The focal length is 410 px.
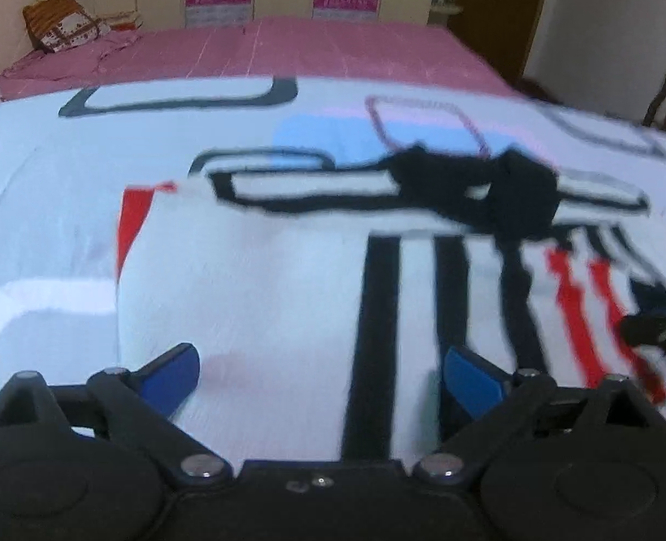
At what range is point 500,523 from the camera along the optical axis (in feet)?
0.149

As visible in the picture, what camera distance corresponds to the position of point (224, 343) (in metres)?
0.165

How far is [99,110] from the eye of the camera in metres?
0.313

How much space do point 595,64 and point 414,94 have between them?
2.691 meters

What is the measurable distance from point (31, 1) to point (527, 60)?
334.7 centimetres

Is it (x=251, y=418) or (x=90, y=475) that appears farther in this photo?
(x=251, y=418)

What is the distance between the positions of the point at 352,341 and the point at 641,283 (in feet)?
0.713

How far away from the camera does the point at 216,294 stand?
182mm

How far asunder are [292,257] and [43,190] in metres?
0.190

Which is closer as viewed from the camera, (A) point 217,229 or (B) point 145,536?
(B) point 145,536

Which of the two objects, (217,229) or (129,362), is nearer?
(129,362)

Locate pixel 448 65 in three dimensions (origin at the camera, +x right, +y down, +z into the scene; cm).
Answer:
(40.5, -71.4, 124.3)

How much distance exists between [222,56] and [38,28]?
2.727ft

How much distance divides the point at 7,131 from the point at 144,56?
3.902 ft

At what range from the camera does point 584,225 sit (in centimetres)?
26.4

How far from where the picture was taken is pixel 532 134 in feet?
1.260

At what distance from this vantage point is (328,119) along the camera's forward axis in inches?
13.17

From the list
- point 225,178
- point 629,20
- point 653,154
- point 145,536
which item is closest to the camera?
point 145,536

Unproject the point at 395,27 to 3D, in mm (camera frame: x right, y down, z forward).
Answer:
(291, -1113, 1598)

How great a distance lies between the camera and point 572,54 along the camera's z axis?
7.452ft

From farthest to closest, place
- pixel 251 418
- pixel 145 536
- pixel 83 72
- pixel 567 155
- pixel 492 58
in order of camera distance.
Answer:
pixel 492 58
pixel 83 72
pixel 567 155
pixel 251 418
pixel 145 536

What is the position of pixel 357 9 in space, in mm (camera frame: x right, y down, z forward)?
(145, -1506, 1982)

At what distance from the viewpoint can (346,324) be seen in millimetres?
182
